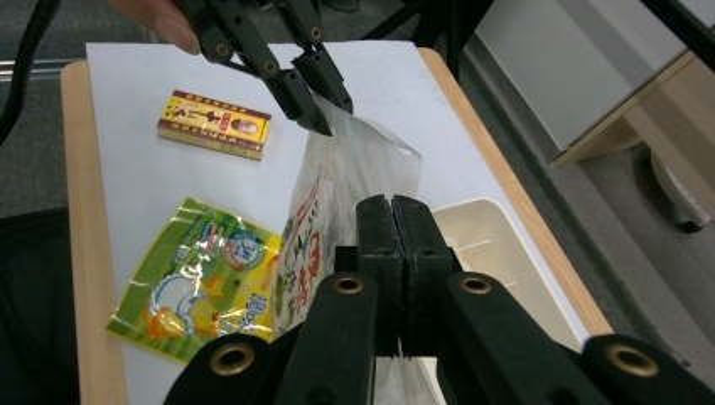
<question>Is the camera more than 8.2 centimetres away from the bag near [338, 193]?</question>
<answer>yes</answer>
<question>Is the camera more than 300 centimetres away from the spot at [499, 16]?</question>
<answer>no</answer>
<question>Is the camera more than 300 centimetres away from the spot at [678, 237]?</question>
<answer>no</answer>
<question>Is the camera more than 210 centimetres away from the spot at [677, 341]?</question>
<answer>no</answer>
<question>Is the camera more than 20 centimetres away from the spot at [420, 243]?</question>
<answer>no</answer>
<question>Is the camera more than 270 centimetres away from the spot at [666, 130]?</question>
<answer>no</answer>
